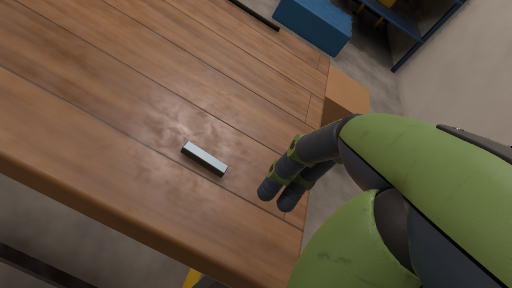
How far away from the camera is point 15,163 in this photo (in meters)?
0.376

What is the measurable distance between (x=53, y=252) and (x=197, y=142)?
88.7 centimetres

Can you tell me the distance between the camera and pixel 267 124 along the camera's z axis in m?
0.648

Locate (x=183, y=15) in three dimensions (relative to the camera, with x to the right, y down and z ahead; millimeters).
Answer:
(-180, -319, 759)

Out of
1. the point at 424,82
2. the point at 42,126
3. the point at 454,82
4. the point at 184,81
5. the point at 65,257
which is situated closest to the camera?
the point at 42,126

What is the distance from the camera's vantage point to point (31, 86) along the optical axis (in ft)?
1.463

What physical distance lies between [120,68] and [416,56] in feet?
12.677

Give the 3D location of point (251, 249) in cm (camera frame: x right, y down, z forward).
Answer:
(-0.7, 15.5, 44.9)

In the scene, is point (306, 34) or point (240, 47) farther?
point (306, 34)

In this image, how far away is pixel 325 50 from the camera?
3.234m

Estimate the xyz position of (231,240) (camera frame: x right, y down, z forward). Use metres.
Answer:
(-0.036, 0.140, 0.443)

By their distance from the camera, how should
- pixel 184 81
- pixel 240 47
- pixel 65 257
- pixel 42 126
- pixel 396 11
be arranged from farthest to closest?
pixel 396 11 → pixel 65 257 → pixel 240 47 → pixel 184 81 → pixel 42 126

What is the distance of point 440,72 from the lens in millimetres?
3002

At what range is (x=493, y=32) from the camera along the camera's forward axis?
2.598m

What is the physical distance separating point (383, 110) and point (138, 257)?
2660 mm

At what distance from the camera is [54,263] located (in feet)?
3.417

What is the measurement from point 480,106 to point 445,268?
279.1cm

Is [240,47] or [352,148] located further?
[240,47]

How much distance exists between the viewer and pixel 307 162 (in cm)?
17.5

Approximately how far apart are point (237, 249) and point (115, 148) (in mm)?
231

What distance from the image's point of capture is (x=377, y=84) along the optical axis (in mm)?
3399

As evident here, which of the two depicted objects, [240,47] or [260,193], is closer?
[260,193]

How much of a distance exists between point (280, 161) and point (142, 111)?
383mm
